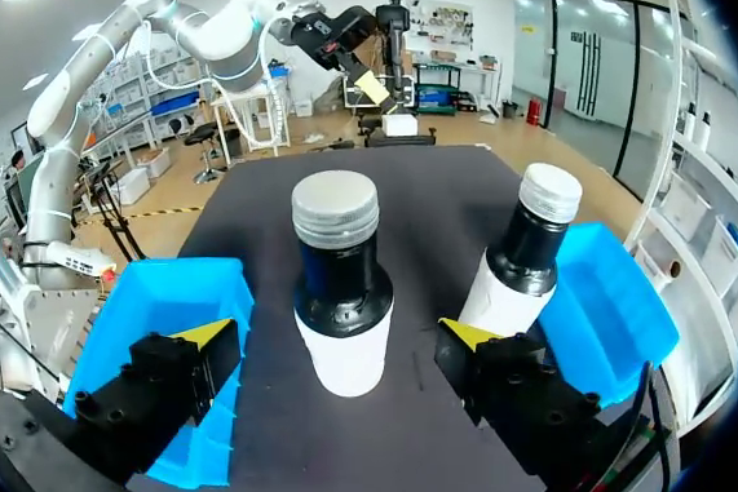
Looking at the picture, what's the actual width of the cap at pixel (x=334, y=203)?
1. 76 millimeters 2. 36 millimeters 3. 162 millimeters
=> 2
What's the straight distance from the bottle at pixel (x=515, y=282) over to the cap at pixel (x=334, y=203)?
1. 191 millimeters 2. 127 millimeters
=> 2
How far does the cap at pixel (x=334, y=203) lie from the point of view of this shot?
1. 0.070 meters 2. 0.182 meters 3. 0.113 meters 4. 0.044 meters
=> 3
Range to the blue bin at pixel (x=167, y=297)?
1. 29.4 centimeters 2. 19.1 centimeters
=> 1
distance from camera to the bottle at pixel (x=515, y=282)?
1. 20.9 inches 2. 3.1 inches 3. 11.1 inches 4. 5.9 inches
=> 4
